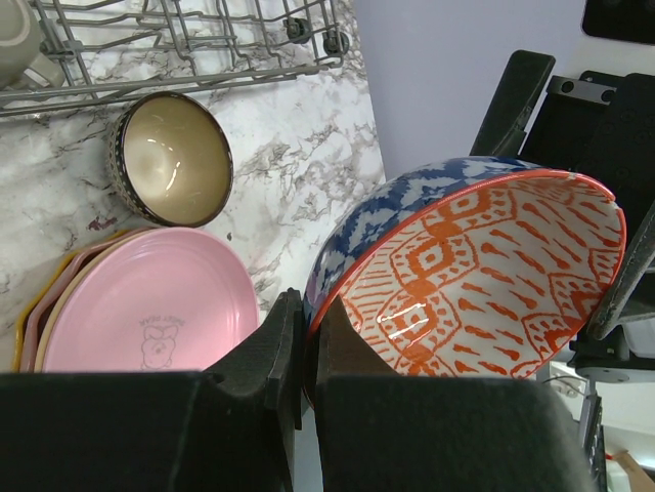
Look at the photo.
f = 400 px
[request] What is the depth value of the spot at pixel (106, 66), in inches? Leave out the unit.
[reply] 13.3
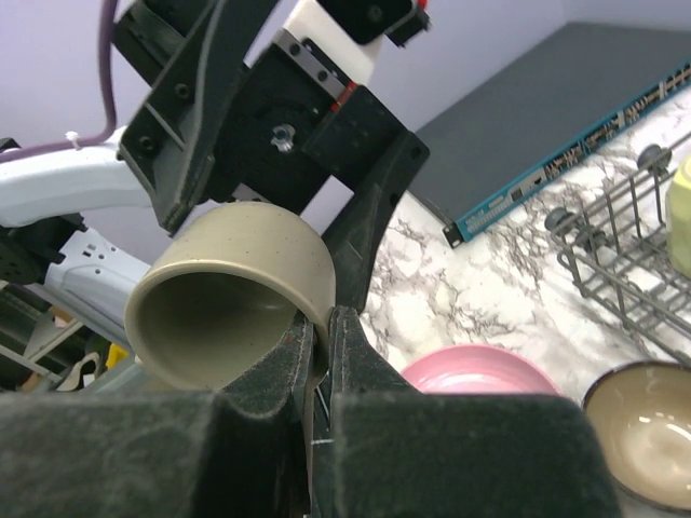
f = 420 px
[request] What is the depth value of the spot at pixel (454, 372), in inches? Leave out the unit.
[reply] 16.8
